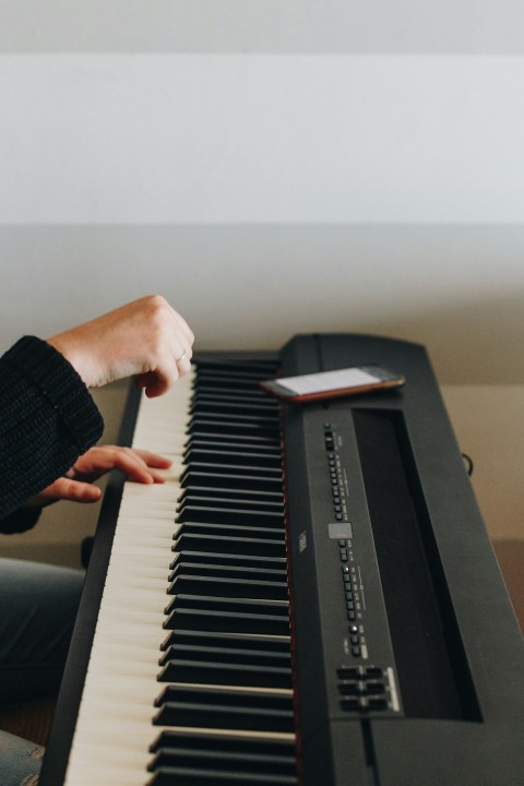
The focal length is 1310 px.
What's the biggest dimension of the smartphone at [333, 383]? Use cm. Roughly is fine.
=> 13 cm
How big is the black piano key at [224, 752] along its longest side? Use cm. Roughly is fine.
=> 10 cm
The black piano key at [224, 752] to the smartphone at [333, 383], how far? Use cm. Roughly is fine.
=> 41 cm
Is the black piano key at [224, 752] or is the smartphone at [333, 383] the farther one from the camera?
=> the smartphone
